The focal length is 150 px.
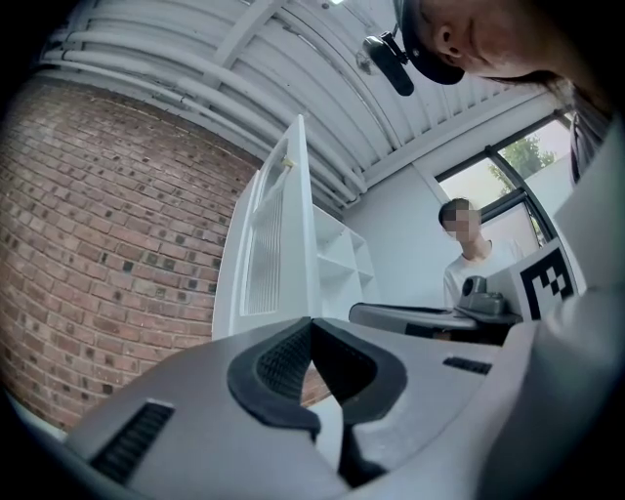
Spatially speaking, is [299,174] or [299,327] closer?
[299,327]

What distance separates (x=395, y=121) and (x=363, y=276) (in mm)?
1630

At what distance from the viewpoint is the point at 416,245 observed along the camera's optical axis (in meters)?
1.19

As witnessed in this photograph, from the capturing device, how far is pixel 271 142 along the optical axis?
1.01 metres

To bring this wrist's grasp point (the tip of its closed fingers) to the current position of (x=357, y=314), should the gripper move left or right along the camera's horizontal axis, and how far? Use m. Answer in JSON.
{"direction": "right", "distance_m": 0.029}

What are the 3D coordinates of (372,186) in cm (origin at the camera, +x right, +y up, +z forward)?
(77.9, 81.1, 174.3)

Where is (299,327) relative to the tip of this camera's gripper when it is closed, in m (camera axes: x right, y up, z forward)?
(-0.017, 0.000, -0.018)

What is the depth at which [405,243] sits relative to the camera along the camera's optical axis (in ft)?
4.16

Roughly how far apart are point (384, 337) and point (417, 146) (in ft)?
6.66

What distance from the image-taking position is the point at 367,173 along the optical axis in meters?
1.68

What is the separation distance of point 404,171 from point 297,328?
2.00 meters

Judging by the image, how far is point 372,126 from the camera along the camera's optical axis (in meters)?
1.22

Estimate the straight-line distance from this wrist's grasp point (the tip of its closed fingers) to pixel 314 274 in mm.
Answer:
46

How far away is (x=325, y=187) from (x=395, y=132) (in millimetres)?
1023

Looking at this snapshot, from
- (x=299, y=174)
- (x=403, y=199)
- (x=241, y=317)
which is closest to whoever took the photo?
(x=299, y=174)

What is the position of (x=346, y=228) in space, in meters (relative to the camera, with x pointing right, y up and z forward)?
(0.243, 0.148, 1.034)

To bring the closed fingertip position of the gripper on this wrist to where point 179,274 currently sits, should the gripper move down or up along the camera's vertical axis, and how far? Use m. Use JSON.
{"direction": "down", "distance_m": 0.054}

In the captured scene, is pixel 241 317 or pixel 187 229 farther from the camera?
pixel 187 229

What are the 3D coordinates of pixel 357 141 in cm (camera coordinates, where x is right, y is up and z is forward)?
(50.1, 118.5, 137.0)

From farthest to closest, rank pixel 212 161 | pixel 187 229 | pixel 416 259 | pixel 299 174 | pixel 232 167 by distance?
1. pixel 416 259
2. pixel 232 167
3. pixel 212 161
4. pixel 187 229
5. pixel 299 174

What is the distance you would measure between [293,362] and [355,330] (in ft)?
0.15

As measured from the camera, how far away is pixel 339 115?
44.41 inches

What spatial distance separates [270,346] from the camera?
0.07 m

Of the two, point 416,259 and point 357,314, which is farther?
point 416,259

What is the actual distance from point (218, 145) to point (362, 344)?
1.32 meters

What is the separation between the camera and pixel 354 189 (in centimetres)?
160.8

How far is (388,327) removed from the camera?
88 mm
